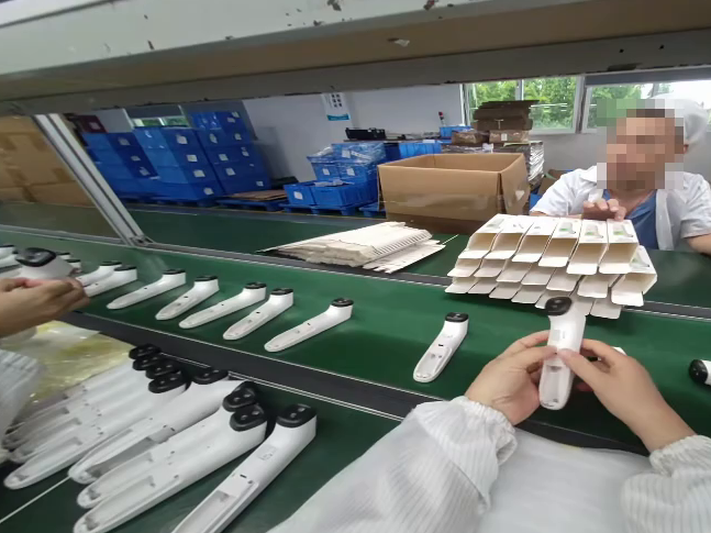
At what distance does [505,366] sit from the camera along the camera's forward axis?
304 mm

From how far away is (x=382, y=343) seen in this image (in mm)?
540

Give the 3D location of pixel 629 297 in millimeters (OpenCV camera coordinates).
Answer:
(407, 65, 423)

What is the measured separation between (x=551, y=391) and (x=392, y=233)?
0.657 meters

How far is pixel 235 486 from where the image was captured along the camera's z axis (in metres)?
0.361

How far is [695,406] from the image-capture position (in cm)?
28.7

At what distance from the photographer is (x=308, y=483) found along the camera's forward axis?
36.0 cm

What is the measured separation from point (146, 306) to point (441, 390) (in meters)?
0.636

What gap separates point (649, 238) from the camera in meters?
0.737

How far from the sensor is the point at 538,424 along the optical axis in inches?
12.63

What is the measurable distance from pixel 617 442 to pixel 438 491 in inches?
7.71

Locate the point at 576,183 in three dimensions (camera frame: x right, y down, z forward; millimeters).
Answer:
(591, -315, 823)

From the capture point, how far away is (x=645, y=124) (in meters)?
0.637

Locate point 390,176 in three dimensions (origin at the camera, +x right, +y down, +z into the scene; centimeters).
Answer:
(10.8, -37.6, 111.9)

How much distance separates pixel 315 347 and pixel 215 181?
565.1cm

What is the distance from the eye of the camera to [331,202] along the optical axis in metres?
4.385
